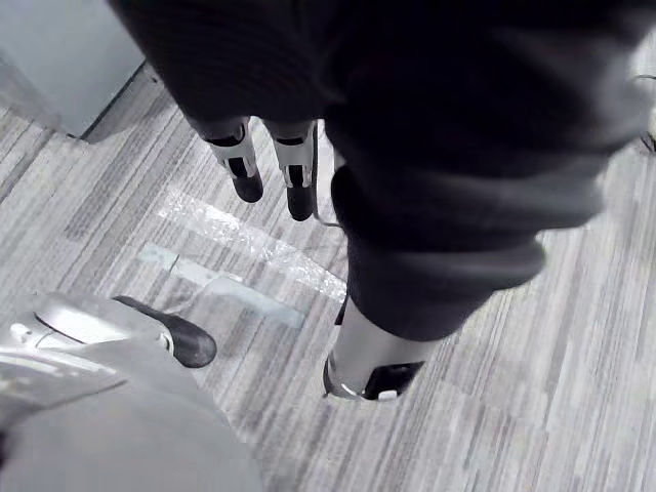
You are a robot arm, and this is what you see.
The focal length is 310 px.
The point at (178, 454) further away than the point at (36, 218)? No.
Depth-wise, which is further back, the point at (465, 318) or the point at (311, 427)? point at (311, 427)
Please identify which of the point at (426, 275) and the point at (28, 203) is nearest the camera. point at (426, 275)
How far back from the lens is the point at (105, 401) (centimeters)? Number only. 17.5
